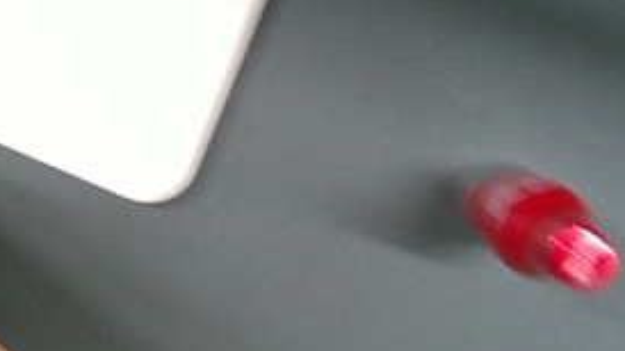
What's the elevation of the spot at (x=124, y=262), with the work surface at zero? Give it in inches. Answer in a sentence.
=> It's 0.0 inches up.
